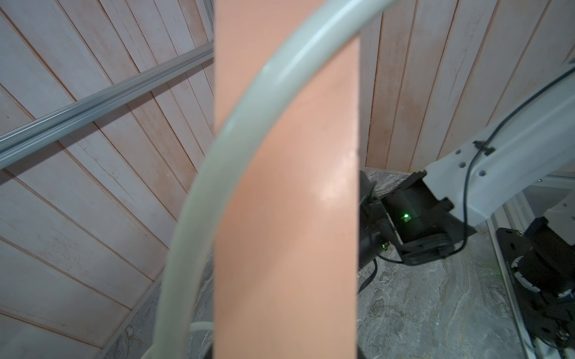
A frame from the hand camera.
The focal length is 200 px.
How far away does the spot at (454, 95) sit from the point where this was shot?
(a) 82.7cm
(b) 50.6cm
b
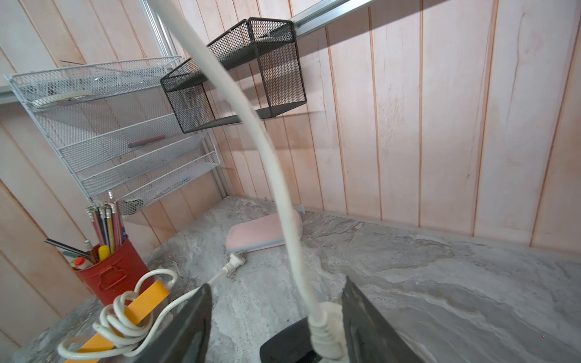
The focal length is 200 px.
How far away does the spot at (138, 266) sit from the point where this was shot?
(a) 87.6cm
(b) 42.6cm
b
